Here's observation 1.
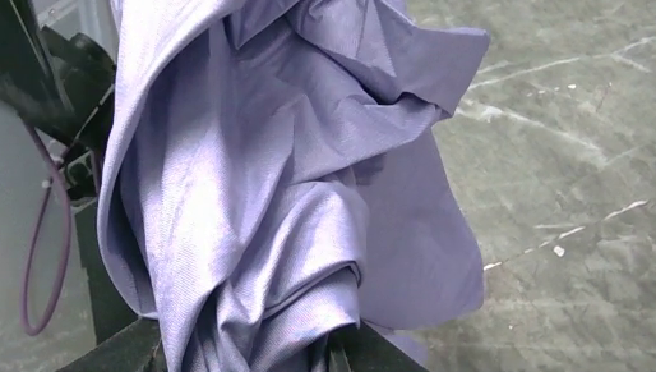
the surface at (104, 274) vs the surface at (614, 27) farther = the surface at (104, 274)
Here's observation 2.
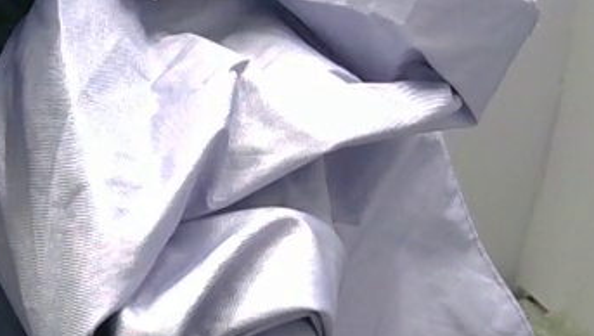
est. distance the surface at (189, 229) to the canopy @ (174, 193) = 6 millimeters
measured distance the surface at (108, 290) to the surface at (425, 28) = 72 millimeters
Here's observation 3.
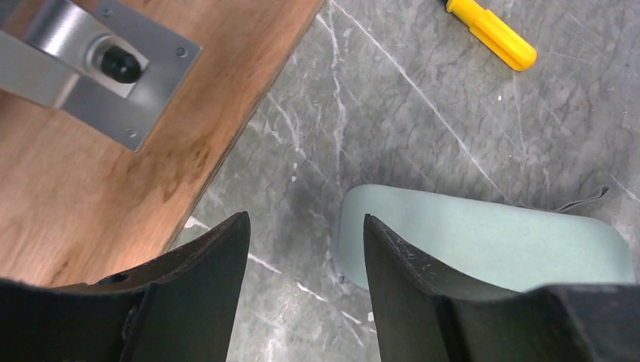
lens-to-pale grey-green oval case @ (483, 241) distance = 195 millimeters
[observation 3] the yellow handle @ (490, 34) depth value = 256 millimeters
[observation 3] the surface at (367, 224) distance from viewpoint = 135 millimeters
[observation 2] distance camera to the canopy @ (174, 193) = 96 millimeters
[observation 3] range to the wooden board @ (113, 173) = 254 millimeters
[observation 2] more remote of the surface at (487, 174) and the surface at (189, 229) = the surface at (487, 174)
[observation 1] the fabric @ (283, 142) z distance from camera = 104 millimeters
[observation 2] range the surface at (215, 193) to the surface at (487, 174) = 737 millimeters
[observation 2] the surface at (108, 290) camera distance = 86 millimeters
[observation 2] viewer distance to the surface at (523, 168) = 828 millimeters
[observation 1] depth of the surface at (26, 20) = 168 millimeters
